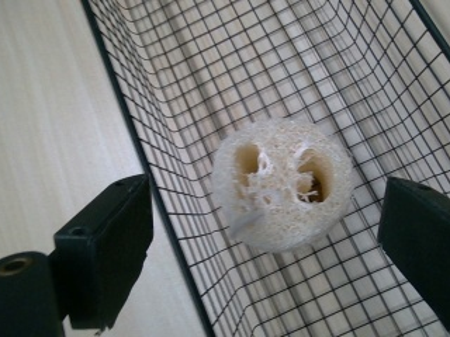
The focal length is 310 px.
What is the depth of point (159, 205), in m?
0.139
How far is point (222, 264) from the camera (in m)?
0.210
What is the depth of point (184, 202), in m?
0.220
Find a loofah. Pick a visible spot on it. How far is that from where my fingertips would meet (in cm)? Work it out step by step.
Where the fingertips would meet: pixel (259, 186), depth: about 11.2 cm
Loofah: pixel (283, 169), depth: about 13.3 cm
Ahead = object depth - fingertip depth = 13.3 - 11.2 = 2.1 cm
Right of the fingertips: about 1.2 cm
Down from the fingertips: about -0.6 cm
Straight-line distance = sqrt(ahead^2 + right^2 + down^2) = sqrt(2.1^2 + 1.2^2 + (-0.6)^2) = 2.5 cm
